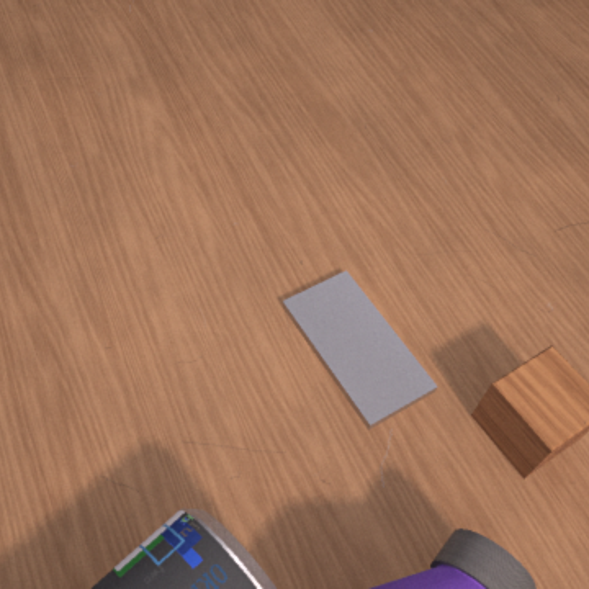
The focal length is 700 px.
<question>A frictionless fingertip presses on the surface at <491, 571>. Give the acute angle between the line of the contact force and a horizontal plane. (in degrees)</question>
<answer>88</answer>
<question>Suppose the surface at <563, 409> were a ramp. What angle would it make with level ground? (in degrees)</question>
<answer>0</answer>
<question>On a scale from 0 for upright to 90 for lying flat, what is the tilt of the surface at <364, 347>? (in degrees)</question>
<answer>90</answer>
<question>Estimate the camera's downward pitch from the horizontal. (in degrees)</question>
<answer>56</answer>
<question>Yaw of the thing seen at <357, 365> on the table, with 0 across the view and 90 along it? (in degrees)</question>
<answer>58</answer>
